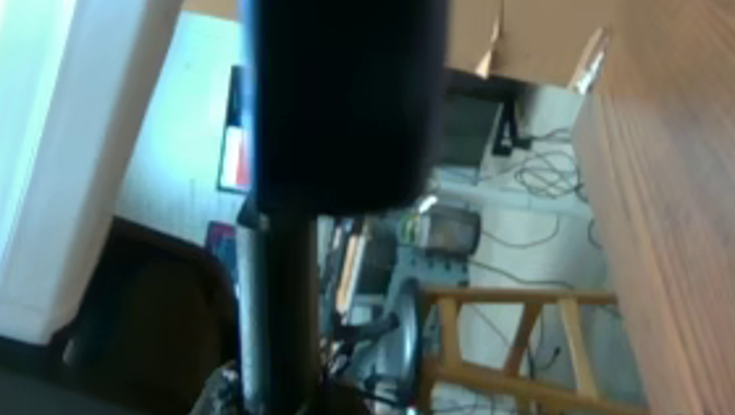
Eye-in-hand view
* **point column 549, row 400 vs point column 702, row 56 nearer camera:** point column 702, row 56
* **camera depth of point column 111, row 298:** 33.4 centimeters
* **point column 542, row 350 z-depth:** 299.3 centimeters
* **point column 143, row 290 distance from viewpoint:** 34.6 centimeters
